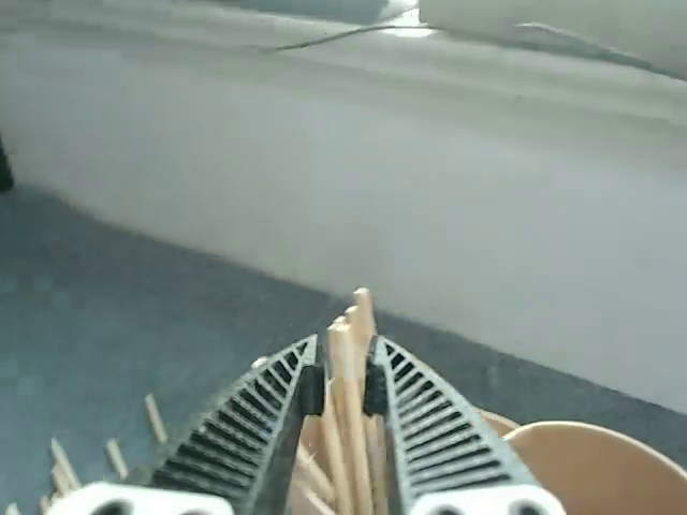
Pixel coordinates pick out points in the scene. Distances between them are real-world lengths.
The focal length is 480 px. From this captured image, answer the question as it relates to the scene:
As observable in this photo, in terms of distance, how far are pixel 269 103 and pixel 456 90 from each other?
6.61 inches

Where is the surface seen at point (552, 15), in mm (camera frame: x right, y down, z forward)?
(118, -146, 292)

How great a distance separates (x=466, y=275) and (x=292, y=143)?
7.83 inches

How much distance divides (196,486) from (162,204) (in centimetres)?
52.4

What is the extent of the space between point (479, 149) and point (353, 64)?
0.114m

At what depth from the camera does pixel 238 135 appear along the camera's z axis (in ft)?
1.513

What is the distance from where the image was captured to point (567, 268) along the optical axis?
0.398 metres

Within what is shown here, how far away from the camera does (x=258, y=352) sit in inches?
17.25

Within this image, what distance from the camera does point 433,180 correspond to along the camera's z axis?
40.3 centimetres

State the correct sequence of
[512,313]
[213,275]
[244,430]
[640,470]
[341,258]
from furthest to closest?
[213,275]
[341,258]
[512,313]
[640,470]
[244,430]

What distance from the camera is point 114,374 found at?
401mm

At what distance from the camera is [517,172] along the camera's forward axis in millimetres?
371

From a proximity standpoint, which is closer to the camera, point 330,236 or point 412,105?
point 412,105

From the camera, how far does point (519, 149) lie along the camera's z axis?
0.360m

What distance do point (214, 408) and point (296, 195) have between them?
1.266 ft

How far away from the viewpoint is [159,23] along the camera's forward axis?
40.8cm

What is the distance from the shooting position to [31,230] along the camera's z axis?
23.08 inches

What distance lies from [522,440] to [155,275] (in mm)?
454

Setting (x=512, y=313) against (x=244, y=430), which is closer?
(x=244, y=430)

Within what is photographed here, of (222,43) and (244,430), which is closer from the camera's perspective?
(244,430)

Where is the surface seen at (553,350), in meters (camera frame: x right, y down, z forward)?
(0.180, 0.084, 0.444)

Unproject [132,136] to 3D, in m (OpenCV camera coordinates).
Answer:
(-0.239, -0.130, 0.519)

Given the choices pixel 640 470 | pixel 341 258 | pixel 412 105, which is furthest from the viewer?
pixel 341 258
